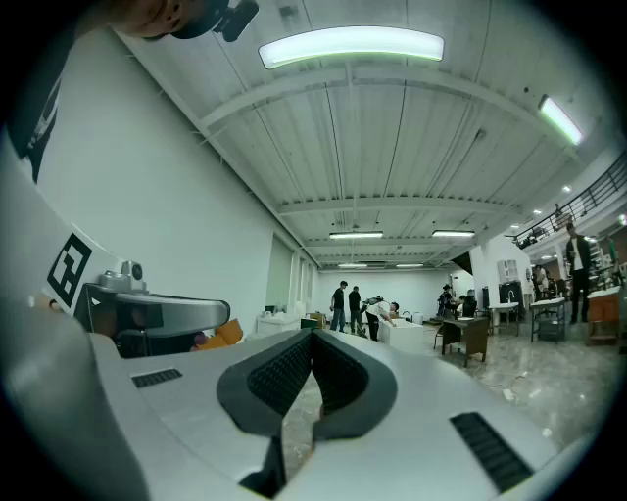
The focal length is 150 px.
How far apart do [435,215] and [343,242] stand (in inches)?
95.75

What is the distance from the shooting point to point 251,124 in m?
1.237

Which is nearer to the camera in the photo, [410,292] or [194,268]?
[194,268]

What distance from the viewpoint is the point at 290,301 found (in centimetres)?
400.9

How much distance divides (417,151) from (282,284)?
3663mm

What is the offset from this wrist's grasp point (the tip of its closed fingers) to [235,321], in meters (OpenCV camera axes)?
(-1.007, 0.814, 1.619)

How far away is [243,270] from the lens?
2.083m

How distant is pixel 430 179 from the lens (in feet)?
5.732

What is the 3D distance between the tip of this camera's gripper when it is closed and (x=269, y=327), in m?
2.450

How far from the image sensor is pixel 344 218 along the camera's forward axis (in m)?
3.139

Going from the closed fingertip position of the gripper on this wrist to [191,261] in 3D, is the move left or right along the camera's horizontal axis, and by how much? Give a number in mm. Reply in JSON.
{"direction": "left", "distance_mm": 1242}

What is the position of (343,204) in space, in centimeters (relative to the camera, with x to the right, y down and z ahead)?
(52.6, -89.0, 244.5)

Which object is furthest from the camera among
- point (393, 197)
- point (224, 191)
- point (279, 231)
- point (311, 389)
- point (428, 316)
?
point (428, 316)

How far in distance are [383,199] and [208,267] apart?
2.762m

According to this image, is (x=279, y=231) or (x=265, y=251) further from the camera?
(x=279, y=231)

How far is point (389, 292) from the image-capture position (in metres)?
4.943

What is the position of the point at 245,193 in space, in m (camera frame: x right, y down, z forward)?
(-1.071, -0.992, 2.132)

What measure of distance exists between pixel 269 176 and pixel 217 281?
5.424 feet

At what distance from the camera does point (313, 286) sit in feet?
17.424

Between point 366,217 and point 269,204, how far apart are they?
6.521 feet

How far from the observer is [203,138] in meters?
1.235

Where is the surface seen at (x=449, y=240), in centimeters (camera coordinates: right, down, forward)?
(403.8, -45.7, 345.8)

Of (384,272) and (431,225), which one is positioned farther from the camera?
(384,272)

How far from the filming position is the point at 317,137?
4.663ft

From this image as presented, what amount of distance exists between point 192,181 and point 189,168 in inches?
5.68

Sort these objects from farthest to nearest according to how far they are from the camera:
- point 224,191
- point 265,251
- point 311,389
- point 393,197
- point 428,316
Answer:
point 428,316 → point 265,251 → point 393,197 → point 224,191 → point 311,389

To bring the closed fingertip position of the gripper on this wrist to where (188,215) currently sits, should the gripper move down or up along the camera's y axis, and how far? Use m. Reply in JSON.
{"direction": "up", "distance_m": 0.463}
